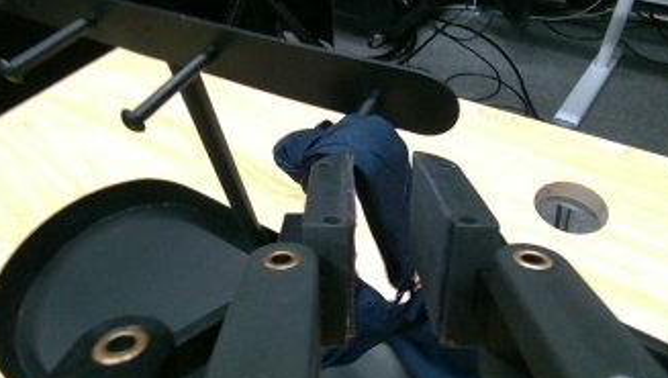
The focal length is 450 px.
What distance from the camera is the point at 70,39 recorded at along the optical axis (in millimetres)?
181

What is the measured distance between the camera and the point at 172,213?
355 millimetres

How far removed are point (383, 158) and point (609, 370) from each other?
6.4cm

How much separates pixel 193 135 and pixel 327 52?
12.63 inches

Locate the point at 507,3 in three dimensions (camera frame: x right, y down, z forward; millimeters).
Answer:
(584, -625, 1455)

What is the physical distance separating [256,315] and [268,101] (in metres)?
0.41

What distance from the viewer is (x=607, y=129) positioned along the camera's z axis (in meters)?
1.25

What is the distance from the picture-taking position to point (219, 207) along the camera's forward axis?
0.32m

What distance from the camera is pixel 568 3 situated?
1.68m

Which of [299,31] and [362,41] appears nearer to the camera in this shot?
[299,31]

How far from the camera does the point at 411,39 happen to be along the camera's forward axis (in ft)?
5.46

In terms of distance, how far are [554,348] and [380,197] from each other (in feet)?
0.19

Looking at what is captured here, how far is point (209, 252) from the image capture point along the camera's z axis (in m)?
0.33

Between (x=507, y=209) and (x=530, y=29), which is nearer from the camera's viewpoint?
(x=507, y=209)

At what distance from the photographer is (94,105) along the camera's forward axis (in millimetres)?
482

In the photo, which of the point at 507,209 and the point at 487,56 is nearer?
the point at 507,209

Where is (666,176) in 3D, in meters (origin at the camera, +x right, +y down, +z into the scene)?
(0.249, -0.009, 0.324)

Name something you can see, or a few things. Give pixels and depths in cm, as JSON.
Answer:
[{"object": "dark blue cloth", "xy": [376, 184], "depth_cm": 10.3}]
